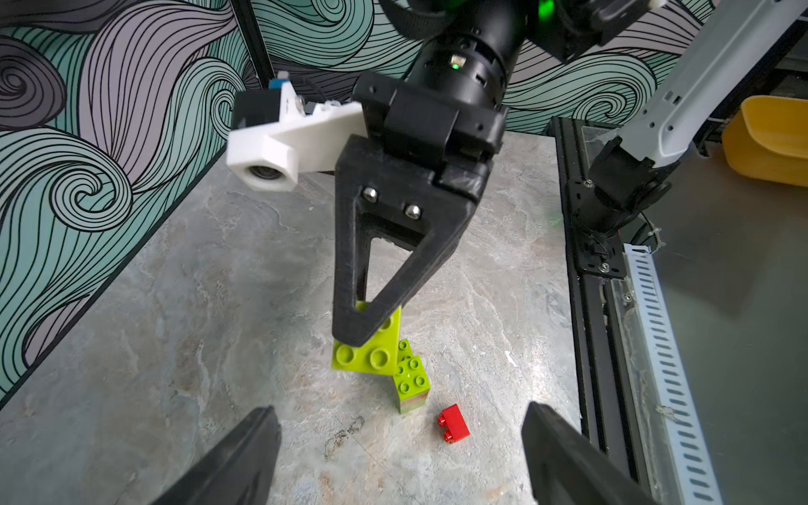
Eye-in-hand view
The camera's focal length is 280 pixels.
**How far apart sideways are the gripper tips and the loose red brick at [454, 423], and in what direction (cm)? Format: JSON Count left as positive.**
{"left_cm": -6.2}

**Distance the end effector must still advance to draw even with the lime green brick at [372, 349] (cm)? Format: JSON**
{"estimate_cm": 4.1}

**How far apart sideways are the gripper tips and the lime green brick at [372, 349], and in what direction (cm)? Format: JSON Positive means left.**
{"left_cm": 1.3}

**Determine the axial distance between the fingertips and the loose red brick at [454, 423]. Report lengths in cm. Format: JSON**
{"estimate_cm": 14.1}

